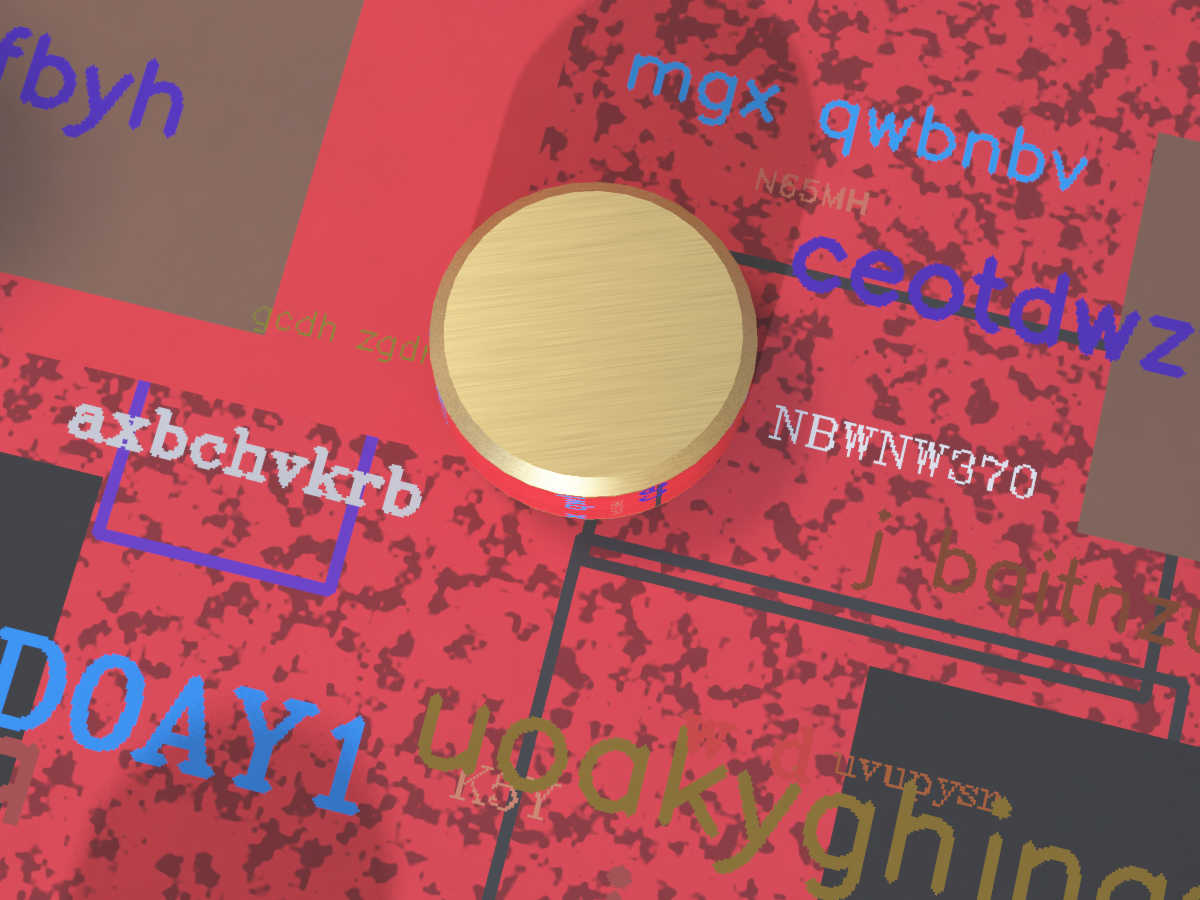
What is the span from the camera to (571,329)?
0.606 m

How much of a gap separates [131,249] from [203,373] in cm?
4.1

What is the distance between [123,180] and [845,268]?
201 mm

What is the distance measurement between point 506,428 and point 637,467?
0.035 m

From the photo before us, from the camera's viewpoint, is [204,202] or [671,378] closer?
[671,378]

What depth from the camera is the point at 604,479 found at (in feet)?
1.959

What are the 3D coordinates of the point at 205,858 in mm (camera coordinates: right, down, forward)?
(-102, 105, 608)

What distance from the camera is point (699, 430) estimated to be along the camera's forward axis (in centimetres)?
60.0

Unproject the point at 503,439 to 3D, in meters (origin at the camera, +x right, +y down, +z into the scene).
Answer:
(-0.025, -0.003, 0.599)

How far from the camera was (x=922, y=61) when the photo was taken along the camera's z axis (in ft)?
2.173

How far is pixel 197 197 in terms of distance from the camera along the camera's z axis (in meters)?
0.652

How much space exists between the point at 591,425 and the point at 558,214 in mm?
57

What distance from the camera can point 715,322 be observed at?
60.7cm

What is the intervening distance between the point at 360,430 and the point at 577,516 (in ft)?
0.211

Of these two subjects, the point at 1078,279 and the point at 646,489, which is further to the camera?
the point at 1078,279

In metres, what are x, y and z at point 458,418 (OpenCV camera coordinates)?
(-0.036, -0.008, 0.603)

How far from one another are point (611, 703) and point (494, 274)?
11.6 cm

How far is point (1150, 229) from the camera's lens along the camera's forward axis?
650 millimetres

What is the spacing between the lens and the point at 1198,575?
626 mm

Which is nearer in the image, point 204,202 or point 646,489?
point 646,489

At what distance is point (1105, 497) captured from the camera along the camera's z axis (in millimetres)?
632
